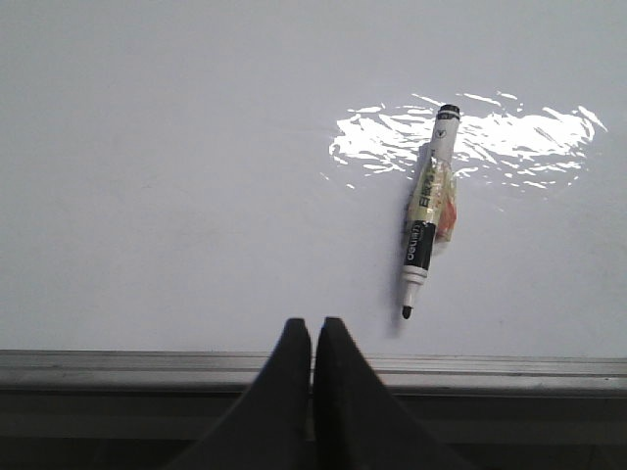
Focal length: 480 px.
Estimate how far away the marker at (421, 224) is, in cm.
30.2
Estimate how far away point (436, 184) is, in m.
0.292
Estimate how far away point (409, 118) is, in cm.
33.5
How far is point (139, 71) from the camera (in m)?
0.339
